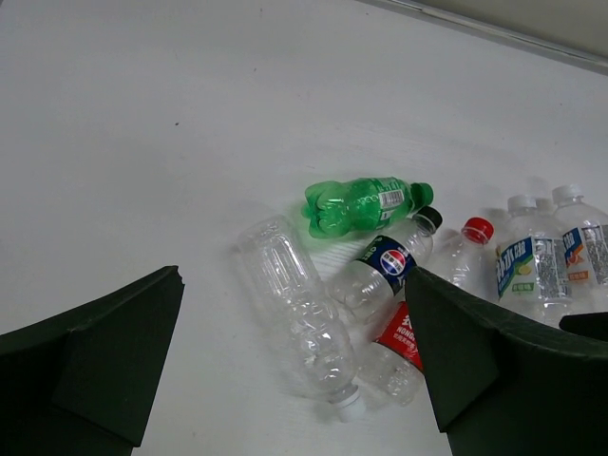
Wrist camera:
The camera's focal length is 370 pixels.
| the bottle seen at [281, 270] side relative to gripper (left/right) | left |
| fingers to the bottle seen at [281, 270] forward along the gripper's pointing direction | 15 centimeters |
